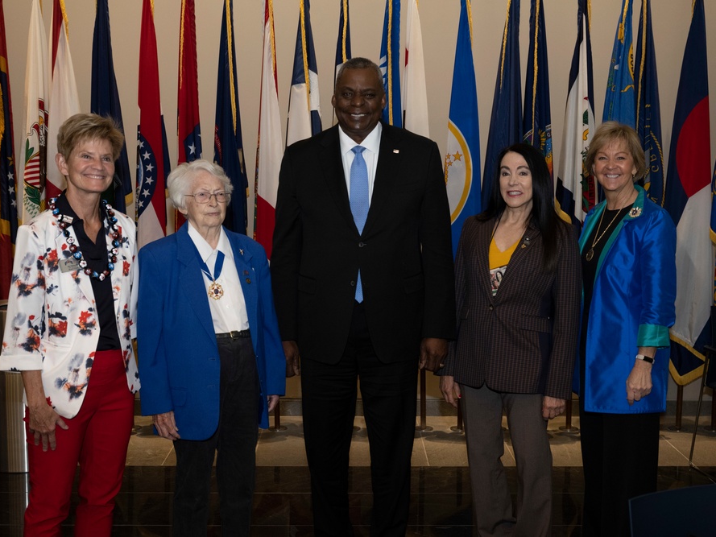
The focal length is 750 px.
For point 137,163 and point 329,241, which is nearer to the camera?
point 329,241

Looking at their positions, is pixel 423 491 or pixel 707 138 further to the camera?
pixel 707 138

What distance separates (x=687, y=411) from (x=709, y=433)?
461mm

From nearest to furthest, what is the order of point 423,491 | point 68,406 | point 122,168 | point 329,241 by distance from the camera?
point 68,406, point 329,241, point 423,491, point 122,168

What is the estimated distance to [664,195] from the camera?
466 centimetres

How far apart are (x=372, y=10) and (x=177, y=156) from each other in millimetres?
1672

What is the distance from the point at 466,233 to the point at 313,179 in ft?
2.02

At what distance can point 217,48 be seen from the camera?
516 centimetres

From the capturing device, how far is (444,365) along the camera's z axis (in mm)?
2846

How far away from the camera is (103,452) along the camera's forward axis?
2402 millimetres

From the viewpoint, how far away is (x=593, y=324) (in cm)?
272

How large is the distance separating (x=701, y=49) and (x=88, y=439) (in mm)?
4156

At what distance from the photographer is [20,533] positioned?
3.18 m

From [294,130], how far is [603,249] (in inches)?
90.4

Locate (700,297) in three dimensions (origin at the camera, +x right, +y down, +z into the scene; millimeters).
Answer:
(2092, 177, 4591)

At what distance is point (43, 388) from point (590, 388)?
1.86 metres

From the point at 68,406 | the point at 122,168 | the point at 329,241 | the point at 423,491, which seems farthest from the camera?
the point at 122,168

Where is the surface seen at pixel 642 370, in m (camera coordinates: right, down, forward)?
(0.99, 0.36, 2.63)

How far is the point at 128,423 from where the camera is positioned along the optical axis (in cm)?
247

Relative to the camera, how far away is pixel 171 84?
17.0 ft

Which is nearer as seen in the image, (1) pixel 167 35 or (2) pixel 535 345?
(2) pixel 535 345

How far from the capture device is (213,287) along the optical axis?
8.23 feet

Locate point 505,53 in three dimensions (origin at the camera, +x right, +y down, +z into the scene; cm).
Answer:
(90, -132, 460)
